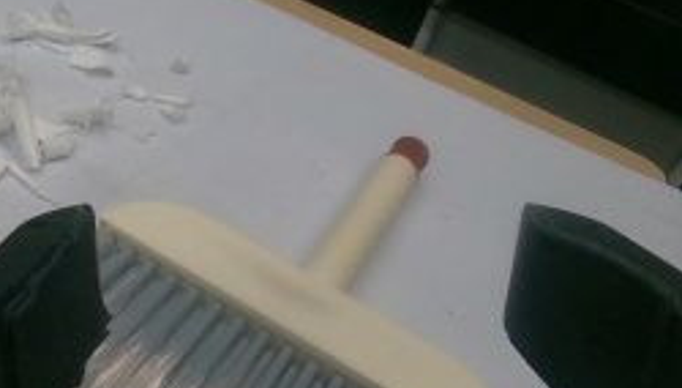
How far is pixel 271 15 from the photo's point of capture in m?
0.471

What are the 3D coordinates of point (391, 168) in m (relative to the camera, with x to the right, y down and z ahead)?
(0.025, -0.013, 0.322)

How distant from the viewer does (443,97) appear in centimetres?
45.0

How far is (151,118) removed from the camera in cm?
30.7

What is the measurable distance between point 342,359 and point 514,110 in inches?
14.44

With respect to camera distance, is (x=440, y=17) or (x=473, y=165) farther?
(x=440, y=17)

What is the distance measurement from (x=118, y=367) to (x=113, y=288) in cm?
3.1

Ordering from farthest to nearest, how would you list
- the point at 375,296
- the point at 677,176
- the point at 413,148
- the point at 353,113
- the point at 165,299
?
the point at 677,176, the point at 353,113, the point at 413,148, the point at 375,296, the point at 165,299

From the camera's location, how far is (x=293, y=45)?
43.8 centimetres

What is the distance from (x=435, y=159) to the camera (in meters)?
0.374

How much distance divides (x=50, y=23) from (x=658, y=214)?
1.330 feet

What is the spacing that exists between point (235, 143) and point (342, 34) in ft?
0.821

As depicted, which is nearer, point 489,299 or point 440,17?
point 489,299

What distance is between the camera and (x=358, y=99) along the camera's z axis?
1.325 ft

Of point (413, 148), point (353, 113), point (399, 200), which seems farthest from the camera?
point (353, 113)

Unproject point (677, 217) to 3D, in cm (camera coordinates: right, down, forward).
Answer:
(21.9, 1.6, 42.2)

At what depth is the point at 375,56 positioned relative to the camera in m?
0.471

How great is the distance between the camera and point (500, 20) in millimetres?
1644

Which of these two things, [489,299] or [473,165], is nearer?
[489,299]

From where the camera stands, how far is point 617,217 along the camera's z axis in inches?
15.59

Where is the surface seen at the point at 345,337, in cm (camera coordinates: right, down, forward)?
(0.1, 5.1, 21.1)

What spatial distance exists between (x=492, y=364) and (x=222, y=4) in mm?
334
